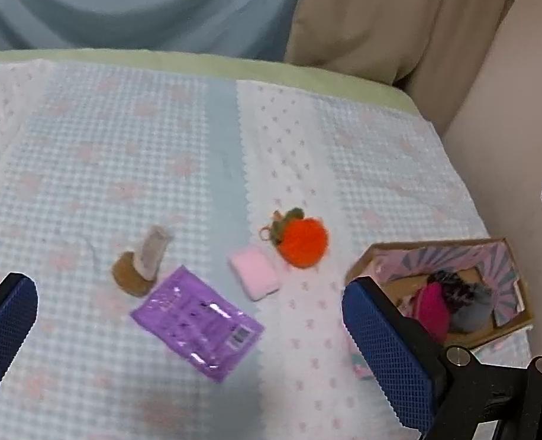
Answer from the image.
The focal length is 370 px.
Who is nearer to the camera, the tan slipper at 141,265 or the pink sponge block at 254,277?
tan slipper
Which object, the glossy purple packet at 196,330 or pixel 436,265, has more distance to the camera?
pixel 436,265
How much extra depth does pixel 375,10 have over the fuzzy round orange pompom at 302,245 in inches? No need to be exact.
8
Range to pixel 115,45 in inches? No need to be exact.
37
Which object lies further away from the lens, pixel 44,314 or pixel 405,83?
pixel 405,83
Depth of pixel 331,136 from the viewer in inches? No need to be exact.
34
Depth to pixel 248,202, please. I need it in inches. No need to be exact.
26
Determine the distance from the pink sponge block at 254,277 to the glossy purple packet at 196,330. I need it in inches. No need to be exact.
5
